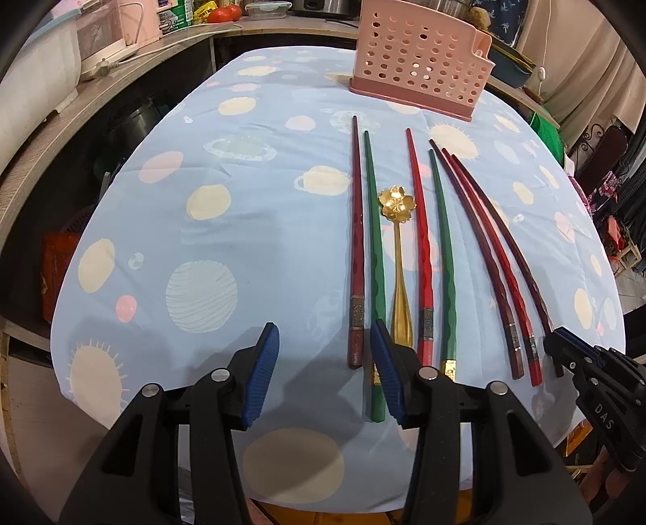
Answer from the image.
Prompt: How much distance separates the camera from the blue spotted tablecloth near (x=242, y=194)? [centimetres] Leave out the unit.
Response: 17.1

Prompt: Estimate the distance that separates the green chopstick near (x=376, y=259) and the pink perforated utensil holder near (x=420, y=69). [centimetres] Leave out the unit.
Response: 26.4

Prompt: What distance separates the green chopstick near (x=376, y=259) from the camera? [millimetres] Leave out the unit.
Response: 153

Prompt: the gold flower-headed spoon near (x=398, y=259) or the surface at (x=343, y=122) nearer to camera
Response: gold flower-headed spoon near (x=398, y=259)

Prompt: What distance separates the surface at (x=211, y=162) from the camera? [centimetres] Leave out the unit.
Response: 18.6

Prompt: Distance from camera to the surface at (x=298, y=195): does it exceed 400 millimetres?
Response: no

